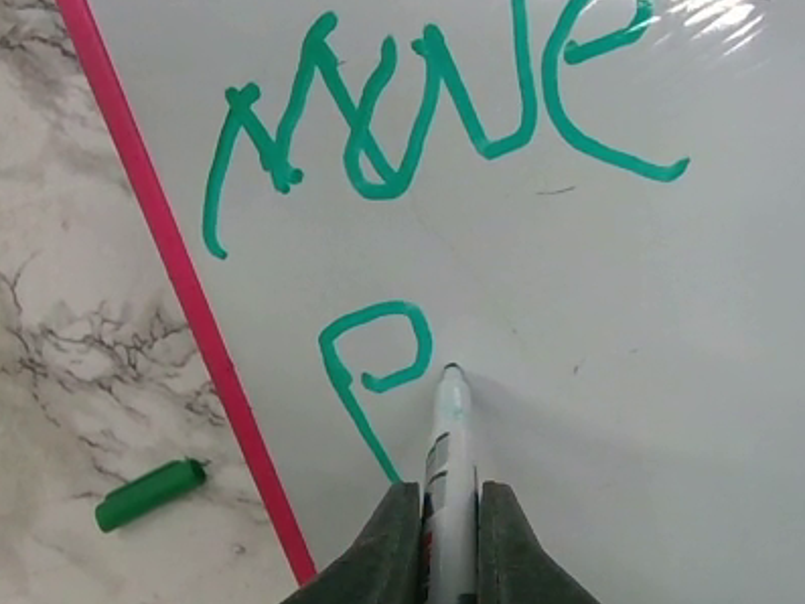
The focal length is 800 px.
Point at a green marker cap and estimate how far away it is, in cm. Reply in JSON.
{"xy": [175, 477], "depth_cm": 29.7}
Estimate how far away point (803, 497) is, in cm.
19.8
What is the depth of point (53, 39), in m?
0.343
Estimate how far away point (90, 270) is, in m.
0.323
